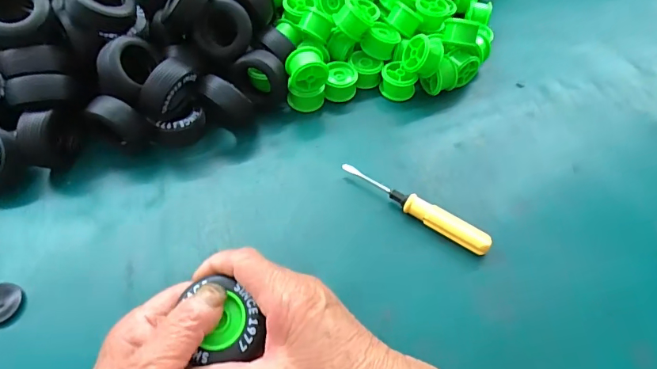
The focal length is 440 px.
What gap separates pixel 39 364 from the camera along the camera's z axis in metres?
0.283

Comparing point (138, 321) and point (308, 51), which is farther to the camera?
point (308, 51)

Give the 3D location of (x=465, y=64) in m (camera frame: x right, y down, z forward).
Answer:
(0.127, -0.111, 0.411)

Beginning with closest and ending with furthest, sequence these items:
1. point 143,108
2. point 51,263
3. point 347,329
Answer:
point 347,329
point 51,263
point 143,108

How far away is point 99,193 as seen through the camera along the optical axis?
346mm

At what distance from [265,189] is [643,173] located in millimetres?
326

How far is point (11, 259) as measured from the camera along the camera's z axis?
30.9cm

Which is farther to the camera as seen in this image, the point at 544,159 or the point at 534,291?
the point at 544,159

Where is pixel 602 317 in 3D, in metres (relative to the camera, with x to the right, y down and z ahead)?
(0.190, 0.093, 0.308)

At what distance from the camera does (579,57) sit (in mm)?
471

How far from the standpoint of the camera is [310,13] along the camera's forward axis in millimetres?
403

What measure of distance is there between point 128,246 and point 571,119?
39.6cm

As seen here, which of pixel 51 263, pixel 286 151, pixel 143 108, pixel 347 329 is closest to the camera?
pixel 347 329

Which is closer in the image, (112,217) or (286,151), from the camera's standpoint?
(112,217)

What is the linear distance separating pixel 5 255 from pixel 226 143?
0.178m

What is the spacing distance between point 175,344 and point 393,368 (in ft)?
0.350

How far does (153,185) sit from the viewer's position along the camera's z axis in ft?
1.150

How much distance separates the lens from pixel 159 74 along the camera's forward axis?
330 millimetres

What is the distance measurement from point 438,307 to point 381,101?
7.77 inches

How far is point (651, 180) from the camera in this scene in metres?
0.381

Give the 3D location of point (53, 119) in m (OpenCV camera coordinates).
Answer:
(-0.205, -0.049, 0.331)

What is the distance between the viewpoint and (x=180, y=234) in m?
0.326

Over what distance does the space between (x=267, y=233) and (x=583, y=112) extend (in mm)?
320
